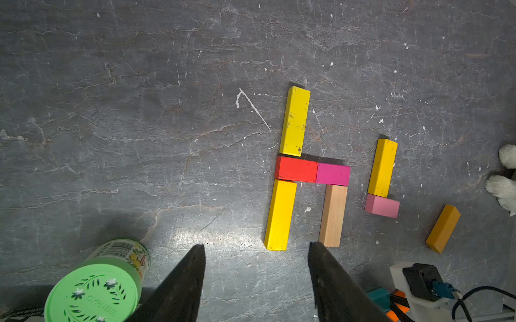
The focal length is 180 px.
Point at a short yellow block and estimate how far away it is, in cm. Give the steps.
Location: (387, 146)
Endpoints: (377, 195), (388, 139)
Apparent span = √((388 - 377)² + (195 - 139)²) = 57 px
Physical span ≈ 9.0 cm
Distance = focal length × physical span / apparent span = 180 × 9.0 / 57 = 28.4 cm
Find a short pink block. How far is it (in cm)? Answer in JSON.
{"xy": [380, 206], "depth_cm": 30.0}
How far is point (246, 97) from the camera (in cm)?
24.3
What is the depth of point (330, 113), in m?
0.28
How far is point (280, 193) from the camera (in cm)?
24.7
